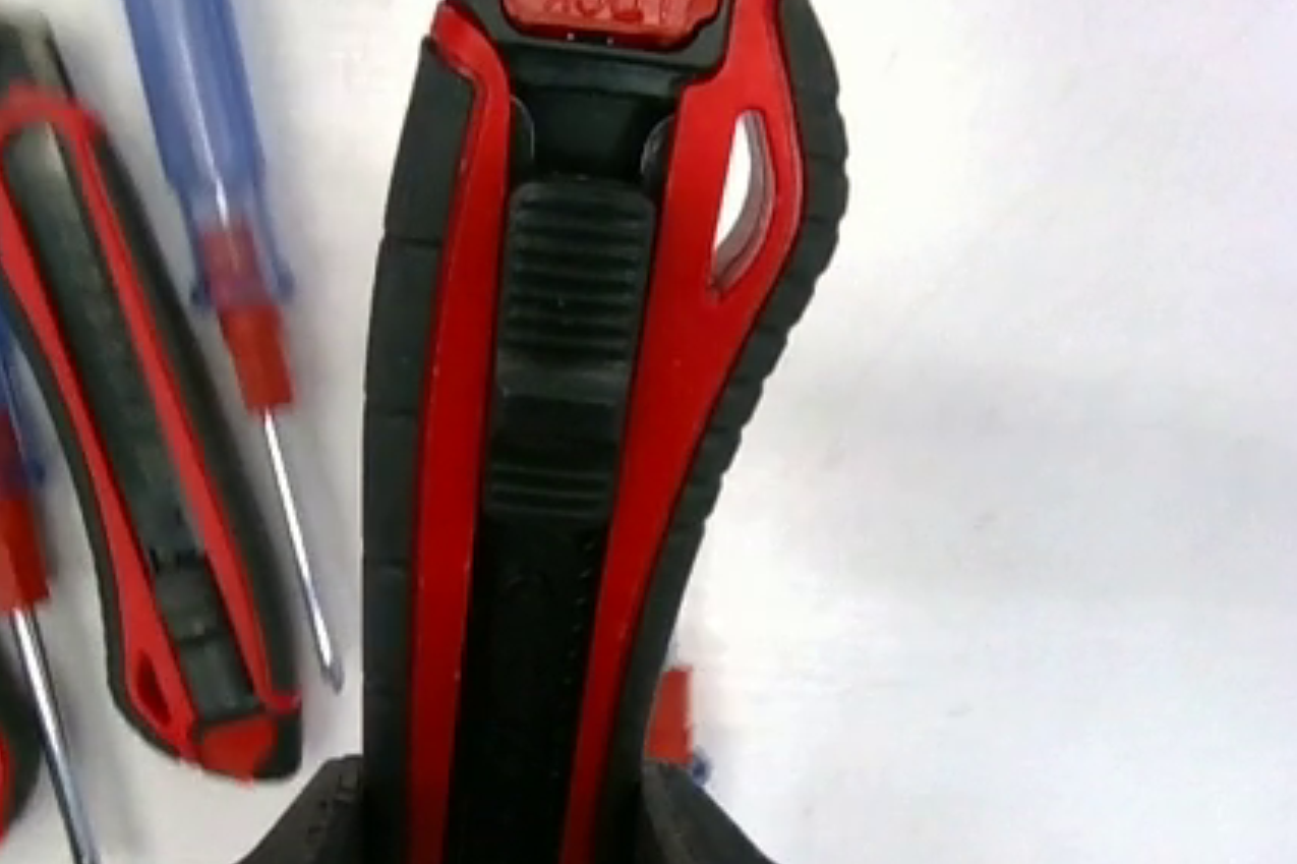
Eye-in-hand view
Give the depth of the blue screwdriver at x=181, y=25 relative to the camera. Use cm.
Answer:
Roughly 21.9 cm.
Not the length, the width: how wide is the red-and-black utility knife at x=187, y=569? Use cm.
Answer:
Something like 3.1 cm.
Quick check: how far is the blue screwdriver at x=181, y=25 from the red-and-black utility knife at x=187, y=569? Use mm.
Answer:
roughly 102 mm
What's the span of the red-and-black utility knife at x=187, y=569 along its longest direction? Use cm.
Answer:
15.4 cm.
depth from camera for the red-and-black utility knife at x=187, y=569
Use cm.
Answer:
Looks like 24.5 cm.
